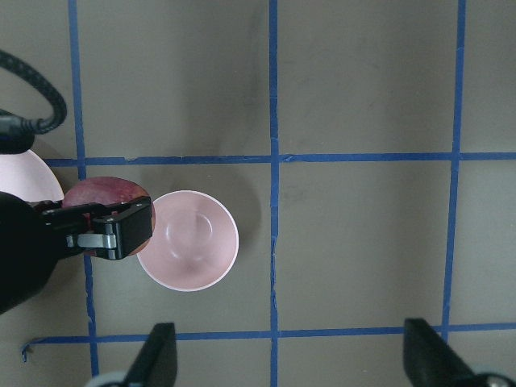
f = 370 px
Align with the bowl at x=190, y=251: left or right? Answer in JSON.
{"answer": "left"}

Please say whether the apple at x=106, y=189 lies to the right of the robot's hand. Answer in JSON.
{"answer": false}

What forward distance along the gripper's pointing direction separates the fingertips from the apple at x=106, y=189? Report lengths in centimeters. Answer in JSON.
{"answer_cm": 14.2}

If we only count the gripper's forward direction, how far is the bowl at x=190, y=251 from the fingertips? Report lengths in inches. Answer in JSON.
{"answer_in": 13.0}

